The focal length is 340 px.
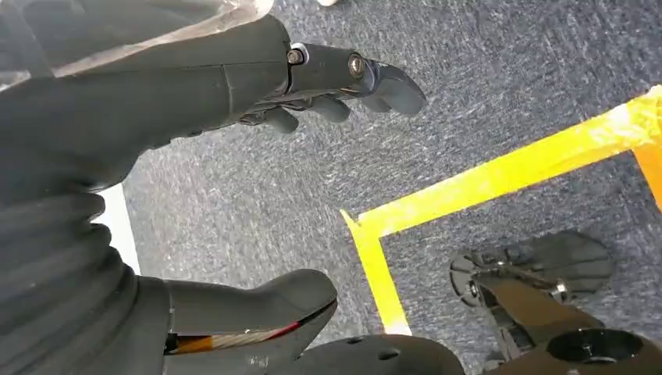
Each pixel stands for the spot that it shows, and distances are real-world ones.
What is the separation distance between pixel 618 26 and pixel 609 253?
0.318m

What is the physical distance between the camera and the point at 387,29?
65.3 centimetres

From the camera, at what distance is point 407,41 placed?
631mm

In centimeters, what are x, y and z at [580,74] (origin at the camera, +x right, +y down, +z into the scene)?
(35.7, -16.8, 48.4)

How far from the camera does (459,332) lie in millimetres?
621

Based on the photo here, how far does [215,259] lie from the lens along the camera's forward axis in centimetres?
105.9

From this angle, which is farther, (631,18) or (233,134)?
(233,134)

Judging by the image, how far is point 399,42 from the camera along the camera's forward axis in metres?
0.641

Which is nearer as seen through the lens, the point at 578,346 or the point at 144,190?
the point at 578,346

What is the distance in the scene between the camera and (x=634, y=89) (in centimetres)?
45.2

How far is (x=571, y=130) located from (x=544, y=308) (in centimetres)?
33.2

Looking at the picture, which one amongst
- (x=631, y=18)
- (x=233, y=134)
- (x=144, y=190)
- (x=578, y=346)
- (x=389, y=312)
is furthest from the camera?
(x=144, y=190)

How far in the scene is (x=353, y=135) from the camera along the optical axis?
2.368ft

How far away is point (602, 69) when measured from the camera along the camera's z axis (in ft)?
1.539

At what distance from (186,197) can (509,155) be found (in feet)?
3.248

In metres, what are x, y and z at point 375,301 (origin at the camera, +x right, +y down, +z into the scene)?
(0.084, 0.243, 0.720)

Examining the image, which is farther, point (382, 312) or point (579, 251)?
point (382, 312)

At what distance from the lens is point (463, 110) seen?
583mm

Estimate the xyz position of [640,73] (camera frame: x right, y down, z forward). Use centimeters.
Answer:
(41.1, -15.6, 44.8)

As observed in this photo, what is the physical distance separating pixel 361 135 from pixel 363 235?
0.215 m

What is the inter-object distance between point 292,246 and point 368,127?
0.364 meters

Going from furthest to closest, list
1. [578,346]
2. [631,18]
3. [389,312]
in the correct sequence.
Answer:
[389,312]
[631,18]
[578,346]
